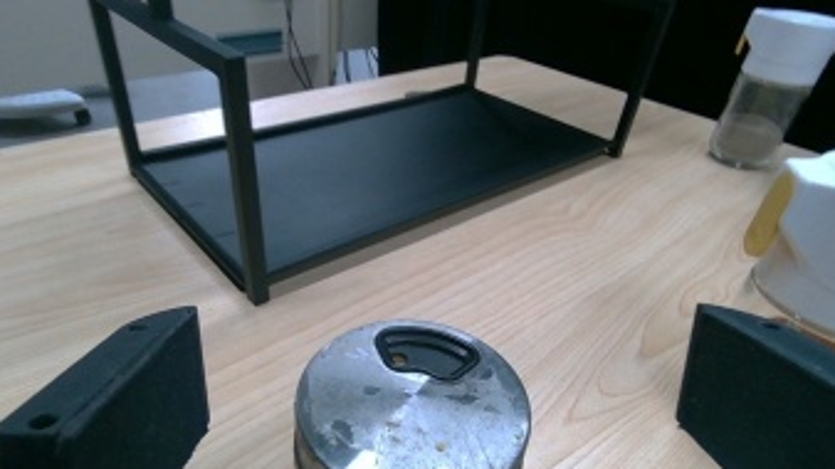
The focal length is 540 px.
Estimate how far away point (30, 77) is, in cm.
137.2
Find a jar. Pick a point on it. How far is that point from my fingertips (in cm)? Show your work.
Where the fingertips would meet: at (431, 327), depth ≈ 11.2 cm
Jar: at (411, 428), depth ≈ 13.0 cm
Ahead = object depth − fingertip depth = 13.0 − 11.2 = 1.8 cm
Right of the fingertips ≈ -0.3 cm
Down from the fingertips ≈ 2.6 cm
Total distance = √(ahead² + right² + down²) = √(1.8² + (-0.3)² + 2.6²) = 3.2 cm
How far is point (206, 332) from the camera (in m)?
0.315
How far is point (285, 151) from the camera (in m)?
0.482
